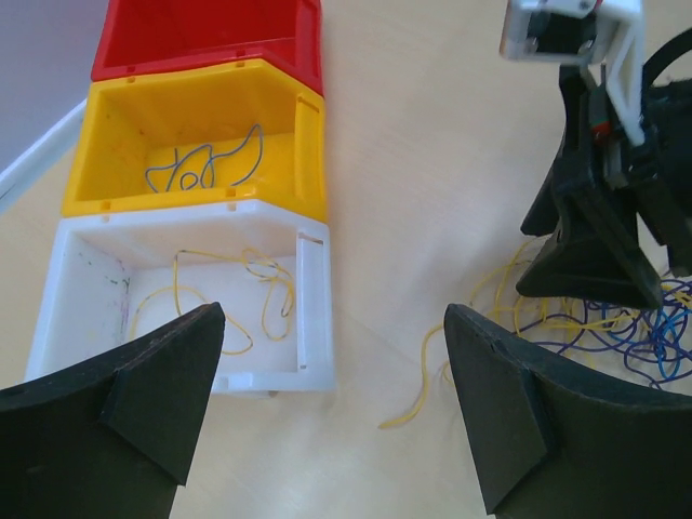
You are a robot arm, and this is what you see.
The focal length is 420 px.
Prompt: For this image, determine the depth of pixel (x=519, y=68). Use centimeters.
Response: Pixel (x=519, y=68) sits about 39.1 cm away.

Prompt: how far away is the white bin at (x=313, y=303) from the camera in this shot
Use centimeters.
Response: Maybe 28.7 cm.

Prompt: closer to camera: pixel (x=26, y=356) or pixel (x=587, y=118)?
Response: Closer: pixel (x=587, y=118)

Prompt: What's the z-distance of pixel (x=508, y=110) from the camera, in centimeters?
Response: Pixel (x=508, y=110) sits about 37.5 cm away.

Prompt: Length of the straight line joining pixel (x=519, y=68) and the white bin at (x=313, y=303), in centimeters?
Response: About 29.6 cm apart.

Prompt: How far would I have to move to get from pixel (x=26, y=356) to pixel (x=439, y=65) in a straight line, in centimeters?
Response: Around 44.1 cm, point to point.

Prompt: Find the distance between pixel (x=119, y=90) and the camera. Use centimeters.
Response: 32.6 cm, roughly.

